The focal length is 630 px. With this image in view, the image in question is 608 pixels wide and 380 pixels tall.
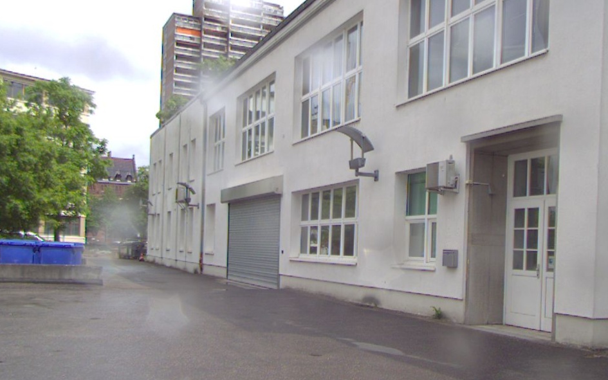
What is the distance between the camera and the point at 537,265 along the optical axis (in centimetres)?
1154

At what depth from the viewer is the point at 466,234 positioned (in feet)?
40.4

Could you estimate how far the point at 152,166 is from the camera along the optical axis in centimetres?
4536

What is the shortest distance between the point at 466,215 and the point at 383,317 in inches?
98.9

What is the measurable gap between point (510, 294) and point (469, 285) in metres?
0.80

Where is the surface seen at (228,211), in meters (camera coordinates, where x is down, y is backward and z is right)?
(0.91, -27.45, -3.28)

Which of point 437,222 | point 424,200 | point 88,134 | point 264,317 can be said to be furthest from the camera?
point 88,134

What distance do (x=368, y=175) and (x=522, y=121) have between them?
5.56 meters

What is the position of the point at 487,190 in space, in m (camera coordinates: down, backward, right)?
(0.01, -12.45, 3.60)

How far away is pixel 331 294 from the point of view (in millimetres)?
17368

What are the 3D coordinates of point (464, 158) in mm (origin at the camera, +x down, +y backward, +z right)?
(-582, -12538, 3150)

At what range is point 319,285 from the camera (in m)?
18.4

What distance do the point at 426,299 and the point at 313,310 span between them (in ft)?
8.01

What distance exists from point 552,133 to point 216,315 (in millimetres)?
6960

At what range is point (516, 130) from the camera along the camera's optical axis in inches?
443

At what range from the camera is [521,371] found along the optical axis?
11.7 m

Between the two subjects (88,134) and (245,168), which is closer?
(245,168)

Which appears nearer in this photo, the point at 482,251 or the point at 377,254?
the point at 482,251

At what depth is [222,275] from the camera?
26635 millimetres

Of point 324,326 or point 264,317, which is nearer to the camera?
point 324,326

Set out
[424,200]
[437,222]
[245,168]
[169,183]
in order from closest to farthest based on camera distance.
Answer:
[437,222]
[424,200]
[245,168]
[169,183]

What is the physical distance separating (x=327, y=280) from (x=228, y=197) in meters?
9.48

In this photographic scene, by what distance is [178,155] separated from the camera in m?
36.6
